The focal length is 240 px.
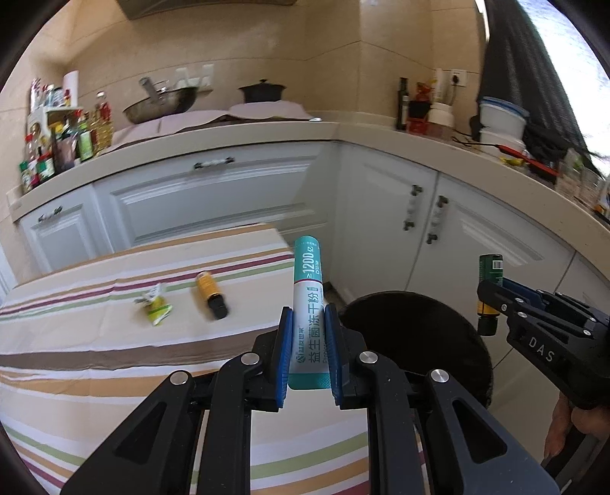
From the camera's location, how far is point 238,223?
74.4 cm

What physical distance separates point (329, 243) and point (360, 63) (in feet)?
2.487

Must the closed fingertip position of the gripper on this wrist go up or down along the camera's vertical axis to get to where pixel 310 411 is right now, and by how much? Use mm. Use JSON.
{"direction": "down", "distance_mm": 95}

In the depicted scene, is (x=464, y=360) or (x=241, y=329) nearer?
(x=241, y=329)

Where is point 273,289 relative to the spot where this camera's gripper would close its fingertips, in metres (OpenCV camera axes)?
(-0.043, 0.008, 0.159)

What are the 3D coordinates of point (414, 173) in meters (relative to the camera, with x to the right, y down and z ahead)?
(0.258, -0.200, 0.501)

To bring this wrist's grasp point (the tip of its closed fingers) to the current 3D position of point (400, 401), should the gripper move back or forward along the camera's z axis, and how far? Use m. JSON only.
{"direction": "back", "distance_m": 0.077}

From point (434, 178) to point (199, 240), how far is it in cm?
50.5

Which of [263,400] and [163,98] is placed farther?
[163,98]

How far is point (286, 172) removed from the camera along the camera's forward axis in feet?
2.358

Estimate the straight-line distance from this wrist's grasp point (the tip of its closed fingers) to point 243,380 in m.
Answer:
0.068

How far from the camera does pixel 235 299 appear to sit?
27.3cm

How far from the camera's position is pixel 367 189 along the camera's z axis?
68.3cm

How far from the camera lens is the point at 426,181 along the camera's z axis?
0.475 meters

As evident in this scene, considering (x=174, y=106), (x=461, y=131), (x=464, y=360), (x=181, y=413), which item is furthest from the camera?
(x=461, y=131)

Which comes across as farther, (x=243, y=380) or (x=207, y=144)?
(x=207, y=144)

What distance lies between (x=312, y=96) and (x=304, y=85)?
12.8 centimetres

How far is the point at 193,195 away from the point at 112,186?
0.270 metres

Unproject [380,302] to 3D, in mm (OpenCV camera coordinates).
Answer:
(125, 81, 385)

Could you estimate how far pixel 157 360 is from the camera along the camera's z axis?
0.188 m

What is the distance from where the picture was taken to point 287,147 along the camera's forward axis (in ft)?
2.200

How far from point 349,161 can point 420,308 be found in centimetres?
53.6

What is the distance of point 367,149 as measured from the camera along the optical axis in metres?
0.630

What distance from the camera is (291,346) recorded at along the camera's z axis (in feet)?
0.330

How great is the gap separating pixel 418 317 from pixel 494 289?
272mm

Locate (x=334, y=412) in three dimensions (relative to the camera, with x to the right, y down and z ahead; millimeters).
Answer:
(22, 131, 163)

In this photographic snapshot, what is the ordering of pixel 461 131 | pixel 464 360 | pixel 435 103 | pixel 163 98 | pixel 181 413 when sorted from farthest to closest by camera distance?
1. pixel 461 131
2. pixel 435 103
3. pixel 163 98
4. pixel 464 360
5. pixel 181 413
